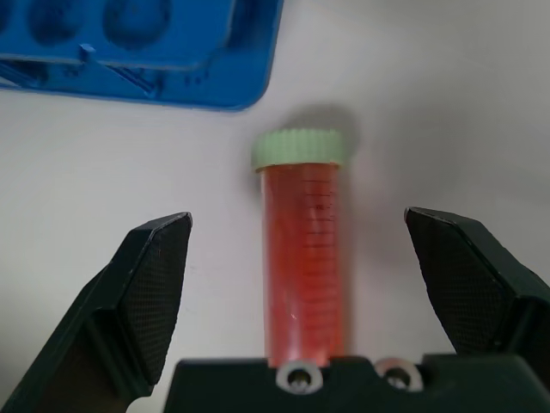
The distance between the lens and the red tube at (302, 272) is 119 millimetres.
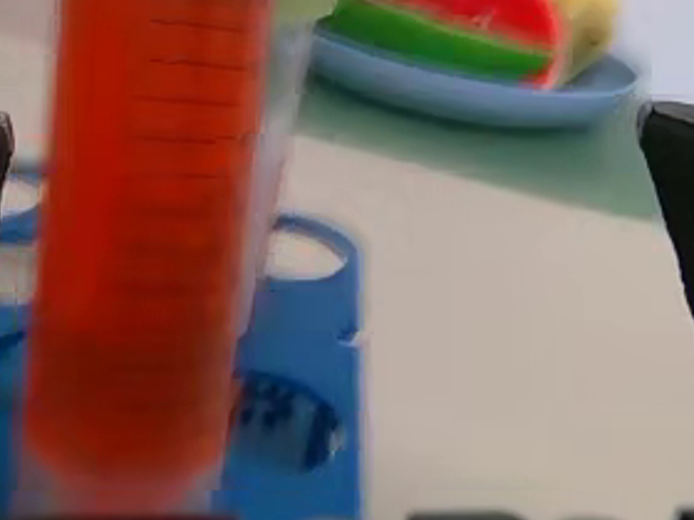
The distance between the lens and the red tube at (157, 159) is 116 millimetres.
